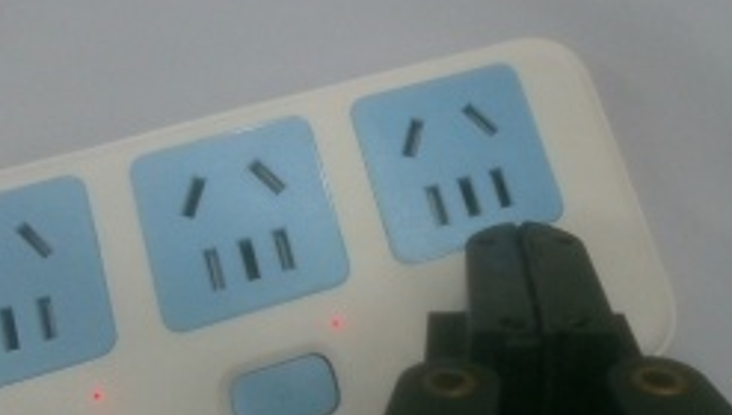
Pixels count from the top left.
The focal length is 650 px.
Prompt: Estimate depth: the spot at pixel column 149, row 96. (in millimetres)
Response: around 161 mm

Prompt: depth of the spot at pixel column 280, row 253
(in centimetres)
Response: around 12.0 cm

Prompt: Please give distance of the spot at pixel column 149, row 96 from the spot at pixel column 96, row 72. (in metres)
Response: around 0.014 m

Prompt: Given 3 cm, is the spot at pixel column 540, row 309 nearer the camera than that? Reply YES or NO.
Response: NO

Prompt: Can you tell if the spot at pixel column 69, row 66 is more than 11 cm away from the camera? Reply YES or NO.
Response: YES

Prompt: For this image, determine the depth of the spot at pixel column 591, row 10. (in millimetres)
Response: around 161 mm

